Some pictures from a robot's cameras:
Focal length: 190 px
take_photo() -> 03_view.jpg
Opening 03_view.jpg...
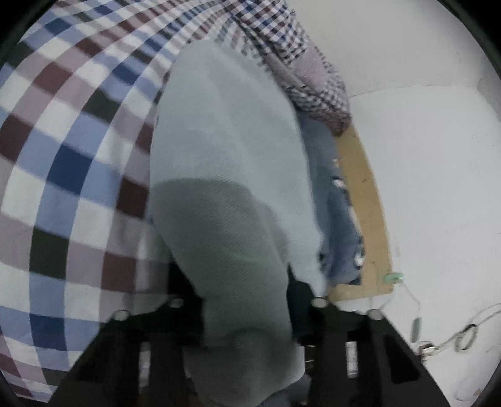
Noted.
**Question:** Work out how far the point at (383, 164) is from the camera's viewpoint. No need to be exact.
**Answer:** Roughly 110cm.

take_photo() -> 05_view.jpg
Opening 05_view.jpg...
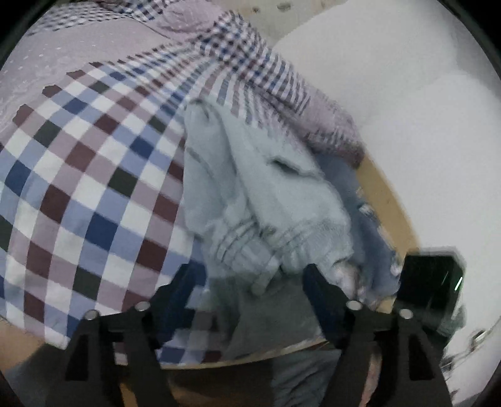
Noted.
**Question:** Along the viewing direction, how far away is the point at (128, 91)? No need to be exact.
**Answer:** Estimated at 18cm.

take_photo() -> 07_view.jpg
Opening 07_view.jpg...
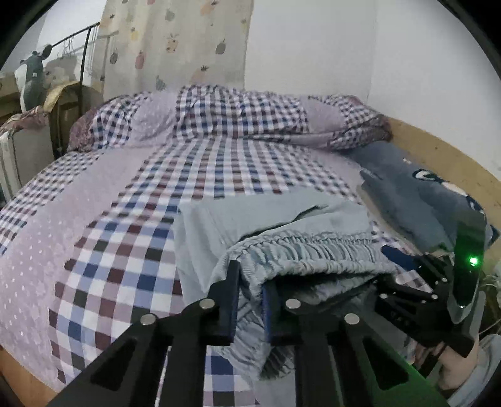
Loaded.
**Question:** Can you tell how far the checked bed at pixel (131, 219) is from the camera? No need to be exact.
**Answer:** The checked bed at pixel (131, 219) sits about 30cm away.

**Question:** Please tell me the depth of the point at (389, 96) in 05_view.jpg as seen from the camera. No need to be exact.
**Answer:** The point at (389, 96) in 05_view.jpg sits about 111cm away.

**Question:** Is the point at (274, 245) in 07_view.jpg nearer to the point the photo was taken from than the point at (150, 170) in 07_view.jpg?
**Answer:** Yes

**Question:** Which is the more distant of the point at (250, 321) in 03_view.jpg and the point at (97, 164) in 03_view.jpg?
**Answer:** It's the point at (97, 164) in 03_view.jpg.

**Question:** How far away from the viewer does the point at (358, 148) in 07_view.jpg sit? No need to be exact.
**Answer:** I'd estimate 99cm.

